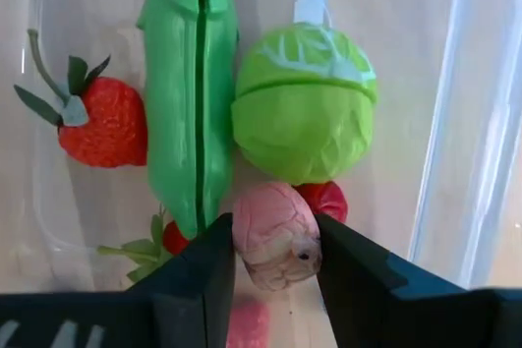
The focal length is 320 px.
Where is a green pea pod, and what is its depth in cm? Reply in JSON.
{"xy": [188, 22], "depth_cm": 9.3}
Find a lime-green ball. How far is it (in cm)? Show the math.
Pixel: (306, 90)
Edge pixels: (236, 97), (373, 112)
Apparent size = √((373 - 236)² + (112 - 97)²) = 138 px
Actual size ≈ 4.3 cm
Distance from the camera = focal length × actual size / apparent size = 320 × 4.3 / 138 = 10.0 cm
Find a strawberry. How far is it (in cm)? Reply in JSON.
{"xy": [100, 120], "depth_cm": 10.5}
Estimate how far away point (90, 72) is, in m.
0.128
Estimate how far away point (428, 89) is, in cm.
13.5
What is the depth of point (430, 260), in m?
0.147
